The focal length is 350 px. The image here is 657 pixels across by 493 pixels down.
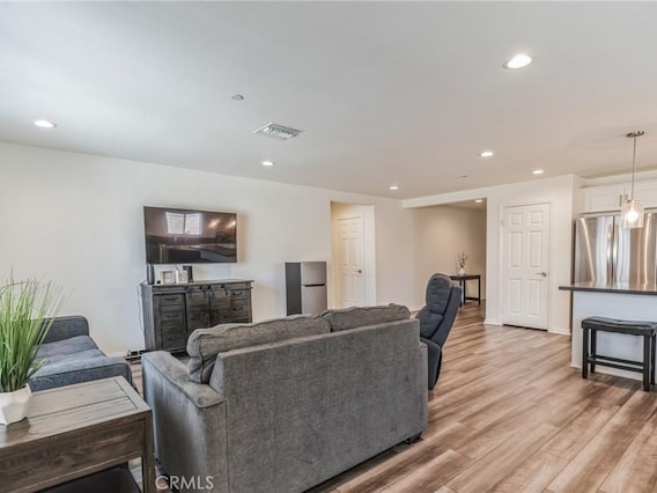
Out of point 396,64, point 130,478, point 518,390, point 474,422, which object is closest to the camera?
point 130,478

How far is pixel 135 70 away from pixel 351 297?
6111 mm

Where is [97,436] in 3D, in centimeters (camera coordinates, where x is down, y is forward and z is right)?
(72, 130, -87)

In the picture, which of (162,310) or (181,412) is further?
(162,310)

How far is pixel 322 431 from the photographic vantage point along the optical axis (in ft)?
6.02

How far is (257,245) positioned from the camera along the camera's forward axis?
538 centimetres

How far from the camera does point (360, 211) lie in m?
7.31

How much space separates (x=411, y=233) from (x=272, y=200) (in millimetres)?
3530

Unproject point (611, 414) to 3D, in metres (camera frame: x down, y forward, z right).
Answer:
(1.31, 2.72, 2.21)

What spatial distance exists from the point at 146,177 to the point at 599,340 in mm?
5579

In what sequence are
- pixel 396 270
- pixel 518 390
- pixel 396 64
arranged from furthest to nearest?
1. pixel 396 270
2. pixel 518 390
3. pixel 396 64

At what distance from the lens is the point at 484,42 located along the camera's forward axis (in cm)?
188

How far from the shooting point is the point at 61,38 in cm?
180

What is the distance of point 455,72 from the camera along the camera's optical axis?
7.19 feet

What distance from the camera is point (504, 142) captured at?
3654 millimetres

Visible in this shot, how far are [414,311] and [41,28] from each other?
23.4 feet

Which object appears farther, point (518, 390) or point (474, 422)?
point (518, 390)

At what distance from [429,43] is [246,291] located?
3652mm

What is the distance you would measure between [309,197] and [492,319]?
3899 millimetres

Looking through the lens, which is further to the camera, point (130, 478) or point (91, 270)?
point (91, 270)

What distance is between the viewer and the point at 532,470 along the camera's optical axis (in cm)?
203

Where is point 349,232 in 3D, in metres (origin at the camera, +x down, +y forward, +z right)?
(-0.32, 7.56, 0.46)

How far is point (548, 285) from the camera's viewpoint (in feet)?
18.0
